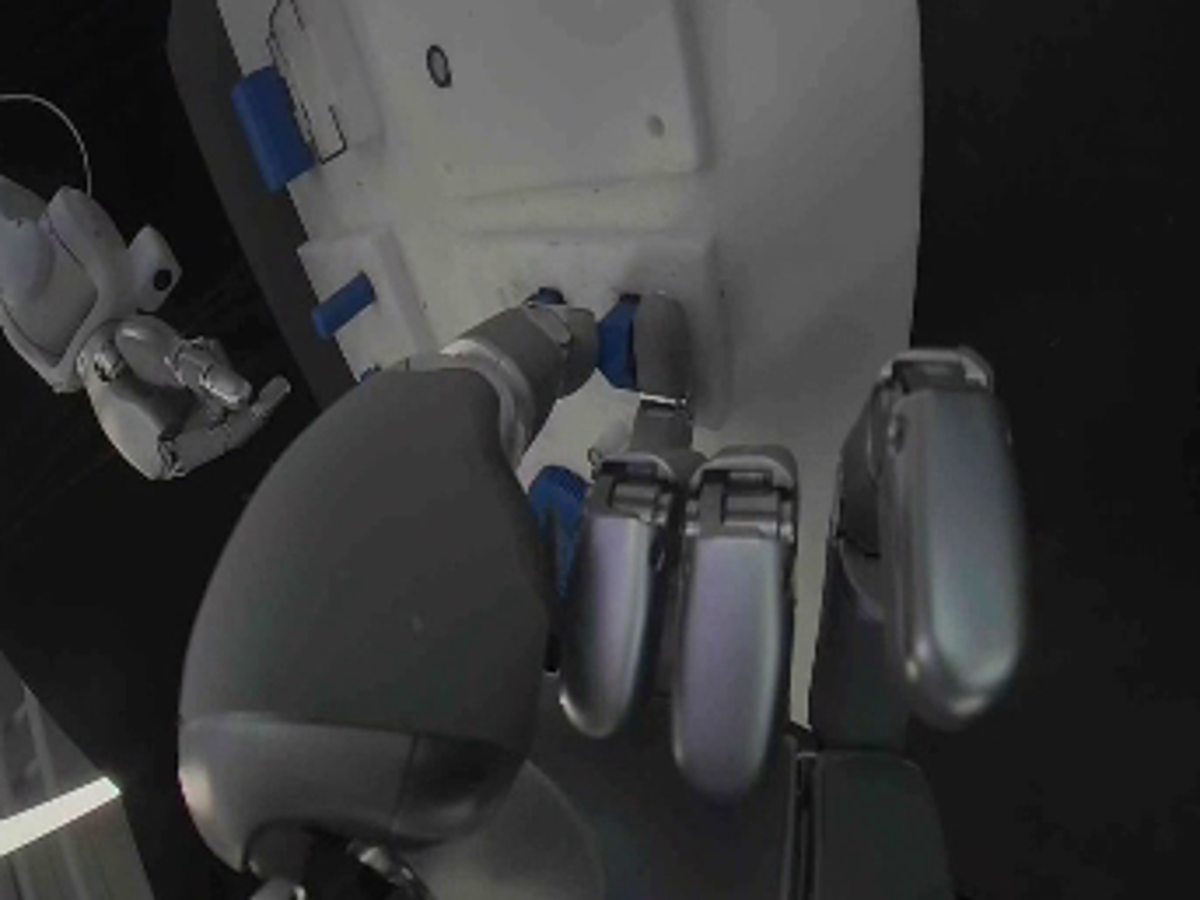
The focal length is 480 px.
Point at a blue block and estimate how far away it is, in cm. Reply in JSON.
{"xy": [278, 148], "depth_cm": 24.9}
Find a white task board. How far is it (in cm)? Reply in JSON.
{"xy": [554, 15], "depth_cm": 10.7}
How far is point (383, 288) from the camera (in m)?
0.262
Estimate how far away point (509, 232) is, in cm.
17.7
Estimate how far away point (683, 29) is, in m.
0.091
